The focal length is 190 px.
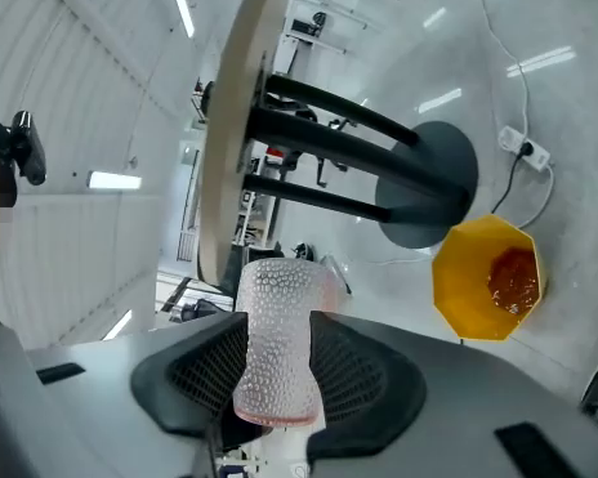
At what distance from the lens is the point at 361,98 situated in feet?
4.395

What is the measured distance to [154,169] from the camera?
3495mm

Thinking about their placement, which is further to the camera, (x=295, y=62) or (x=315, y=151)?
(x=295, y=62)

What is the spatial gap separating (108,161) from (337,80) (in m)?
3.478

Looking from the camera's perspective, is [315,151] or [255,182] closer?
[315,151]

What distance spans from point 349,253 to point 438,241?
0.654m

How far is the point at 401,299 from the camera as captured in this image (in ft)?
2.602

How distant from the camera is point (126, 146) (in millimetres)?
2334

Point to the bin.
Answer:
[492, 276]

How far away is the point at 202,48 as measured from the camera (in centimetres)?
308.2

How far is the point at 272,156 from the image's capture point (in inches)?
154.98

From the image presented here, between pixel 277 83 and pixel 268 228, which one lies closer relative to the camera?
pixel 277 83

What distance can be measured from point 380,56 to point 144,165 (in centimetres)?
428.3

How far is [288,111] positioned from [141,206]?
3.902m

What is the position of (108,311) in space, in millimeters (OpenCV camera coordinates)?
(-3345, 1409, 2505)

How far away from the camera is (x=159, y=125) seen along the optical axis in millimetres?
3125

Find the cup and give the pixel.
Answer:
(280, 334)

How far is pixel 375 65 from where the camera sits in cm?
114.1

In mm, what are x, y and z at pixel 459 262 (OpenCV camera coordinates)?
(378, 62, 398)
